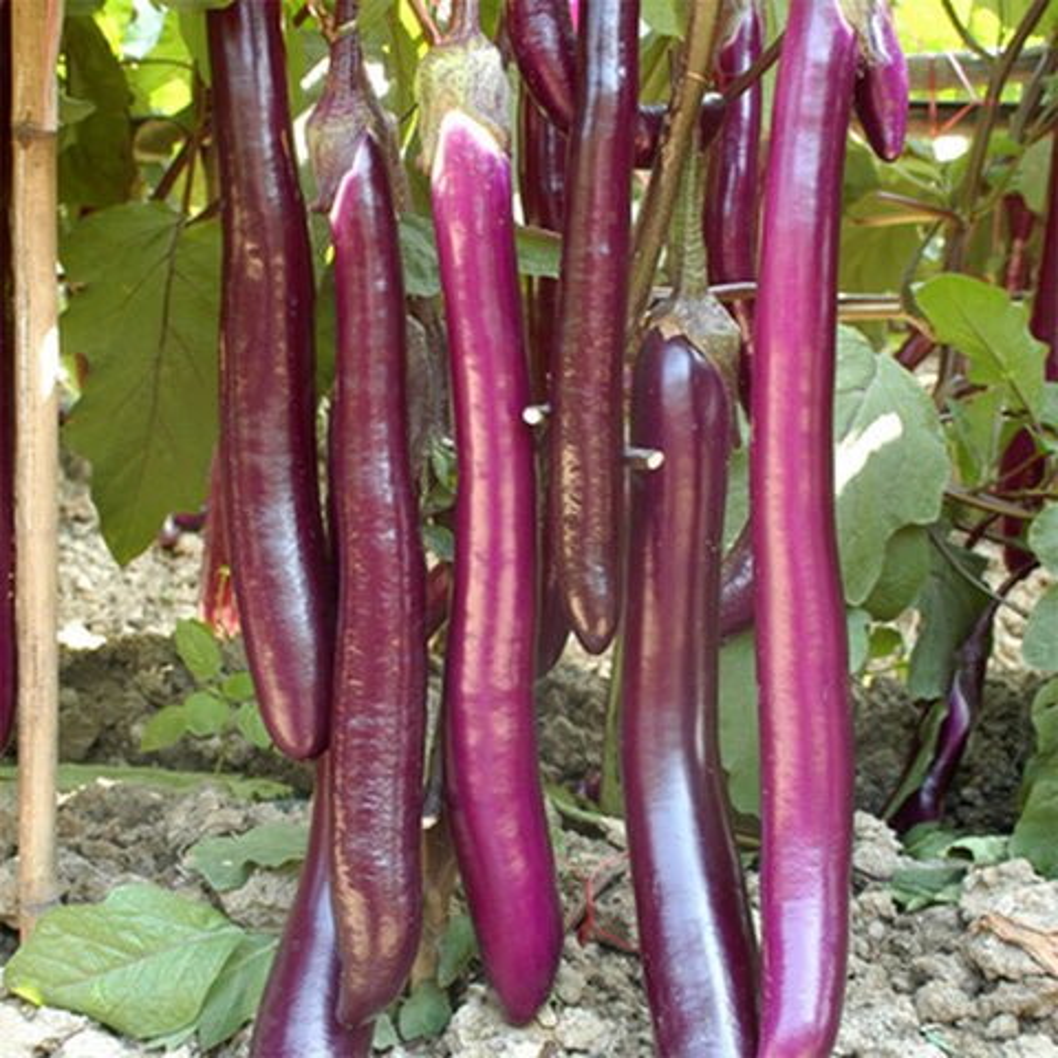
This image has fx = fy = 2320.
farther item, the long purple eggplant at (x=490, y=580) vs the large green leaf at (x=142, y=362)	The large green leaf.
